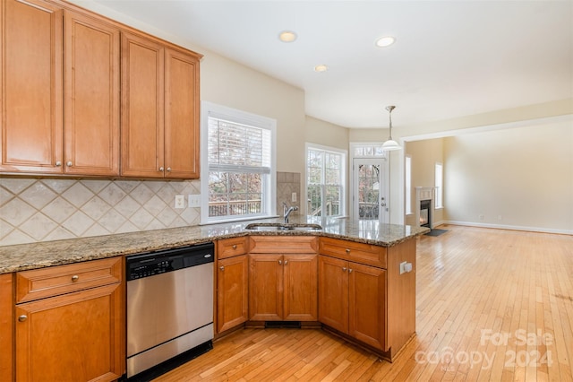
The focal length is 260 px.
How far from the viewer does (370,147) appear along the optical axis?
6023 mm

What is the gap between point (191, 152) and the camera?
7.75 ft

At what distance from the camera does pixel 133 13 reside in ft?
7.09

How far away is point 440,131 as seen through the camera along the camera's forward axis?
17.1 ft

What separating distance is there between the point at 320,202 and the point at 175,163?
353cm

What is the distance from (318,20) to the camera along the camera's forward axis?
2.17 meters

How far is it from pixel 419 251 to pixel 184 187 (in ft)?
15.8

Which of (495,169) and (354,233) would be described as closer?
(354,233)

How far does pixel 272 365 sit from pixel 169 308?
870 mm

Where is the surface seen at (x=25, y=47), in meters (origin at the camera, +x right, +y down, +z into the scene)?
(-1.60, -0.88, 1.58)

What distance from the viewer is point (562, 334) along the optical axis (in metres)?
2.32

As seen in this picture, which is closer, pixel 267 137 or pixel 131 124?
pixel 131 124

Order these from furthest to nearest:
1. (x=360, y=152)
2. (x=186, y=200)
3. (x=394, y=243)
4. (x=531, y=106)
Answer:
(x=360, y=152) → (x=531, y=106) → (x=186, y=200) → (x=394, y=243)

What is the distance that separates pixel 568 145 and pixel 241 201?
355 inches

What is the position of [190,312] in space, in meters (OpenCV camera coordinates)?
(-0.73, 0.92, 1.96)

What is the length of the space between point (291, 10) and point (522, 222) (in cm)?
916

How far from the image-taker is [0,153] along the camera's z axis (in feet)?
4.93

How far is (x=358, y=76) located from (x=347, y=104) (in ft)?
3.60

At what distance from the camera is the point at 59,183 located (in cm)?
190

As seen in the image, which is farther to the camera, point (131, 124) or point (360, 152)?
point (360, 152)

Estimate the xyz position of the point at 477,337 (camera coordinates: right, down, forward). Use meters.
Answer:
(1.69, 1.30, 2.29)

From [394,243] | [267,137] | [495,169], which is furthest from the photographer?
[495,169]

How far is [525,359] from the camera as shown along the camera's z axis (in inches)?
78.5
